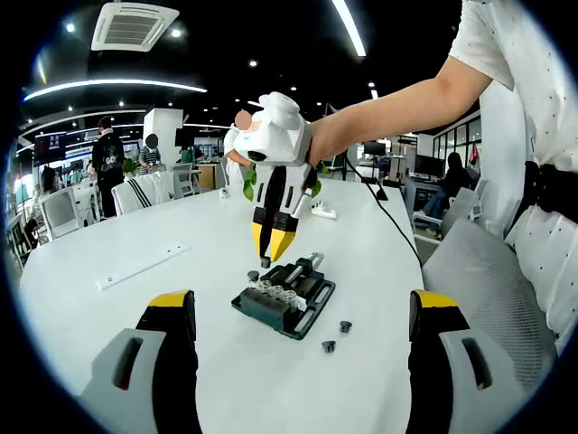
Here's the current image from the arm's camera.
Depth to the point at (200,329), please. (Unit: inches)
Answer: 8.9 in.
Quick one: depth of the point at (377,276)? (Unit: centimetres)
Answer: 39.3 cm.
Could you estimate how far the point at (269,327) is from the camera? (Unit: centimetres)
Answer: 25.3 cm.
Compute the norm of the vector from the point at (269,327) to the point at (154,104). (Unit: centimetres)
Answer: 549.6 cm.
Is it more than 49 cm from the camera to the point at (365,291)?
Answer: Nope.
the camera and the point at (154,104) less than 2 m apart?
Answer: Nope.
